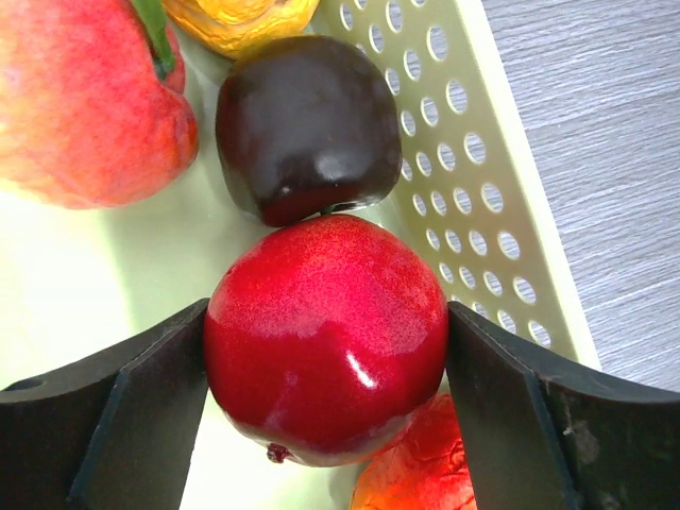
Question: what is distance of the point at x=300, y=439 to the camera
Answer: 104 millimeters

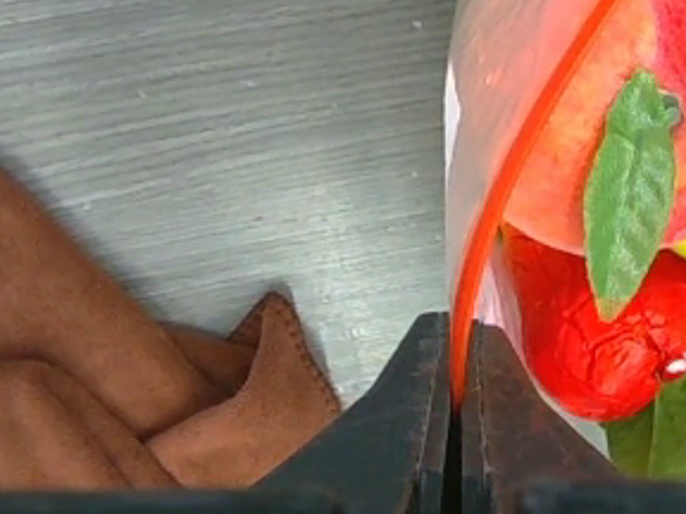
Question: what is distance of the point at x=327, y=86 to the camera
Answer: 328 millimeters

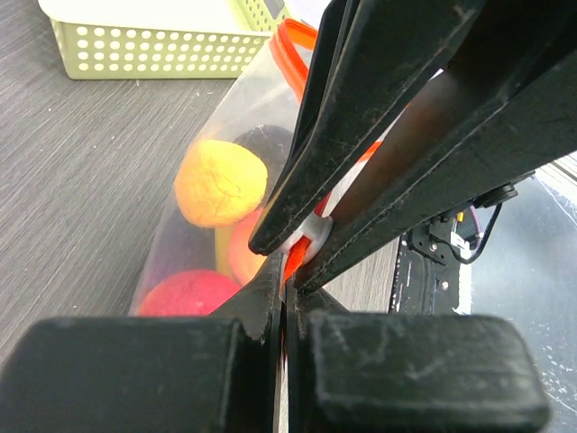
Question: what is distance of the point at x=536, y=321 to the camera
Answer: 544 millimeters

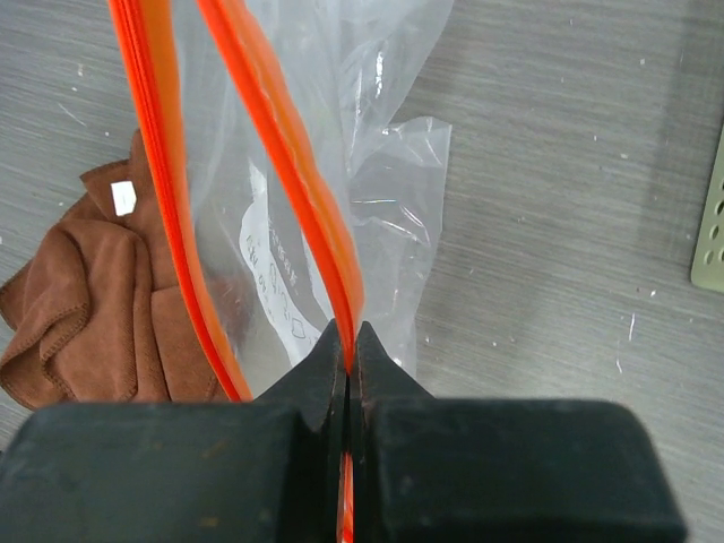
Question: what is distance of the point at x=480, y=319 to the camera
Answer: 302 millimeters

